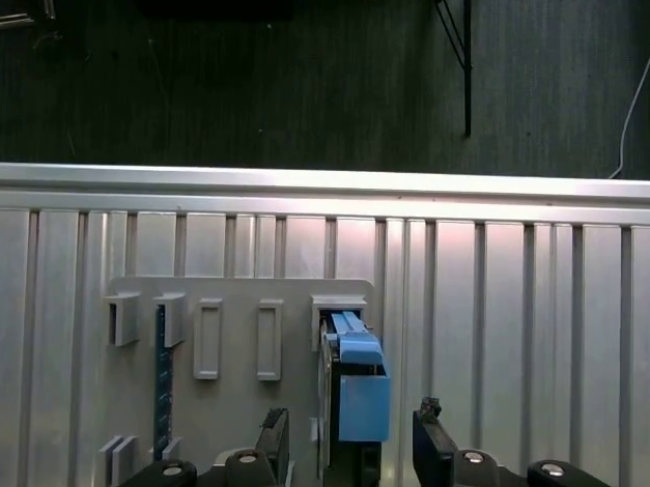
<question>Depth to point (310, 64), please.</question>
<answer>That's 116.6 cm.</answer>
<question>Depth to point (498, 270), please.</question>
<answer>That's 32.5 cm.</answer>
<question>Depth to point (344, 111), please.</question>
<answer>That's 115.7 cm.</answer>
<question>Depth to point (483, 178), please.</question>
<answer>That's 32.8 cm.</answer>
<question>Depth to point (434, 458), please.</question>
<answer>That's 11.0 cm.</answer>
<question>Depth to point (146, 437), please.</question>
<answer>That's 31.3 cm.</answer>
